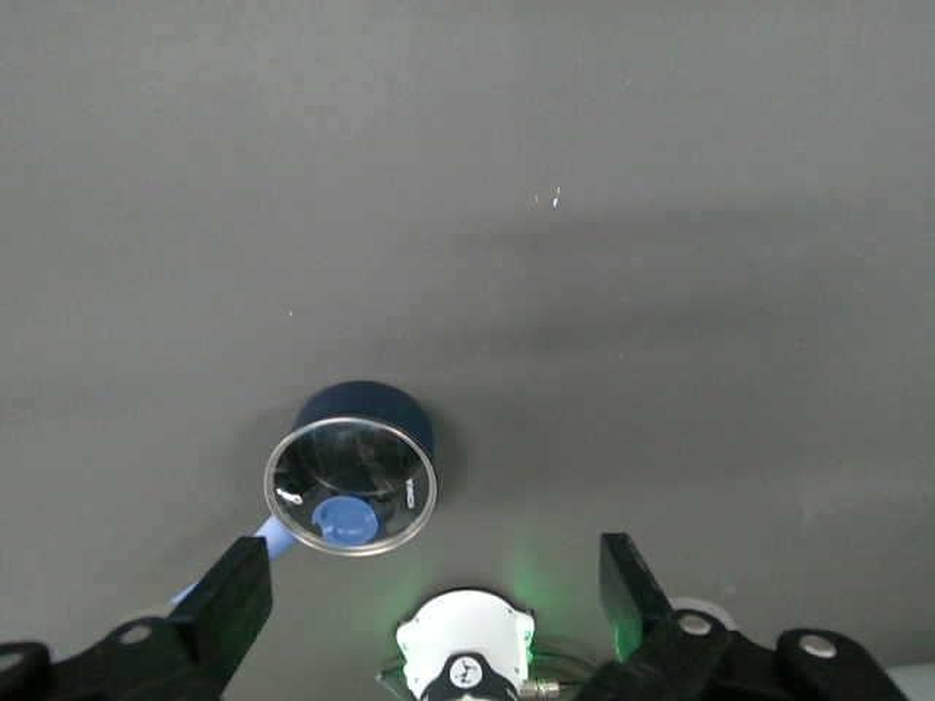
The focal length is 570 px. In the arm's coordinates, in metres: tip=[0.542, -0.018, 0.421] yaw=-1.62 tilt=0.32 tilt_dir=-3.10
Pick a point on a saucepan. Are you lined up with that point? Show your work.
Saucepan: at (357, 475)
Spot straight below the gripper: (446, 249)
Error right in the image ≈ -0.102 m
Error up in the image ≈ -0.222 m
Image right, in the arm's axes = (cos(yaw), sin(yaw)) = (cos(-1.62), sin(-1.62)) = (-0.049, -0.999)
Image up, in the arm's axes = (-sin(yaw), cos(yaw)) = (0.999, -0.049)
Move = error right × image right + error up × image up = -0.102 × (-0.049, -0.999) + (-0.222) × (0.999, -0.049) = (-0.217, 0.113) m
New position = tip + move = (0.542, -0.018) + (-0.217, 0.113) = (0.325, 0.095) m
Length of the move = √((-0.217)² + 0.113²) = 0.245 m
Lined up (within 0.02 m)? 0.245 ≥ 0.02, so no
